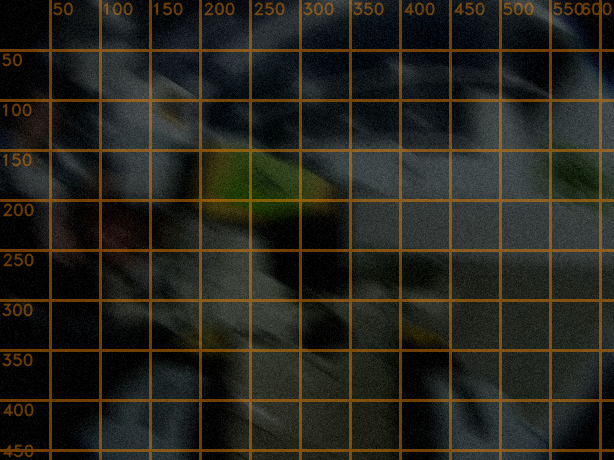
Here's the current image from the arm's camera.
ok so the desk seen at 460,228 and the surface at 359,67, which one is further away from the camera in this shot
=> the surface at 359,67
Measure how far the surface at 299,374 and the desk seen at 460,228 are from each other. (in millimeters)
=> 932 millimeters
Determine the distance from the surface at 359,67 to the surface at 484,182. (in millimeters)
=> 2758 millimeters
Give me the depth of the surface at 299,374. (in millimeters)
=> 731 millimeters
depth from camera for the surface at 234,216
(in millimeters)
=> 63 millimeters
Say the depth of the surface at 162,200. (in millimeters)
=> 61 millimeters
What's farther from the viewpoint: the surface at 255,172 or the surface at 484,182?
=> the surface at 484,182
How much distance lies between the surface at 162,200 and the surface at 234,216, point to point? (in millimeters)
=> 33 millimeters
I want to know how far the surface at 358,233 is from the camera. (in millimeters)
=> 83 millimeters
